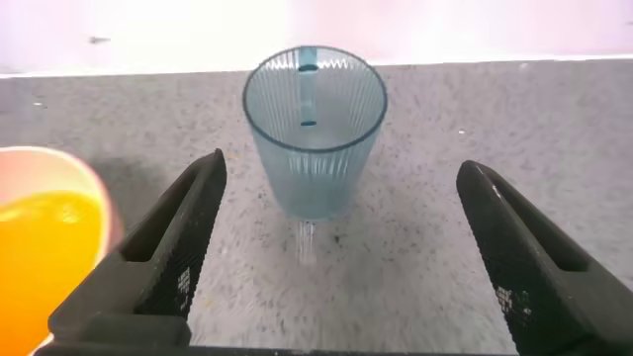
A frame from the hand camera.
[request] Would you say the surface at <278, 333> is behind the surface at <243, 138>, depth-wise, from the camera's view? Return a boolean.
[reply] False
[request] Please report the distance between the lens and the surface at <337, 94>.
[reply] 0.228m
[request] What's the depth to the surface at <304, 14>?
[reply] 0.306m
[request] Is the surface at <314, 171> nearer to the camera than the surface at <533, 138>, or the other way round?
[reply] The surface at <314, 171>
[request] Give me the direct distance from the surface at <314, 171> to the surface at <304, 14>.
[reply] 0.197m
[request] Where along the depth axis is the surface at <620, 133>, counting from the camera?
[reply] 0.312m
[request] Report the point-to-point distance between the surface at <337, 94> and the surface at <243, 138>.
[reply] 0.114m
